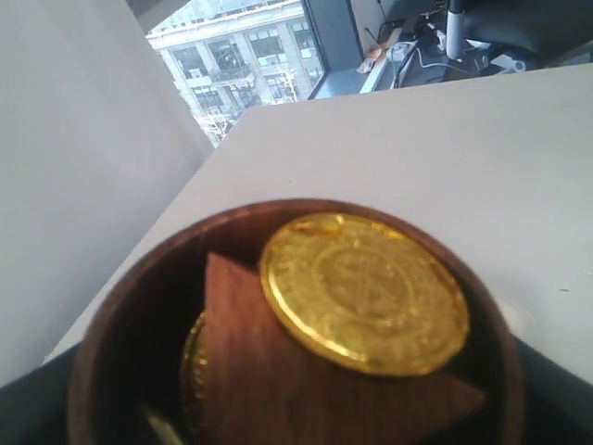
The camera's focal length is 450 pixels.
Q: When you look at this photo, can you tell me which of the two, the brown wooden wedge near 279,370 or the spot at 16,80, is positioned farther away from the camera that took it?
A: the spot at 16,80
Q: What's the distance from my viewpoint to the spot at 535,275?
A: 323 mm
Q: What's the z-distance of the spot at 485,35 from the camera?
A: 1429 mm
Q: Work out how far the spot at 179,130 is from the camera's viewpoint.
A: 642 mm
Q: which is nearer, the spot at 449,122 or the spot at 195,129
A: the spot at 449,122
Q: Taking 300 mm as the threshold, is the spot at 69,68 beyond it from the camera?
A: yes
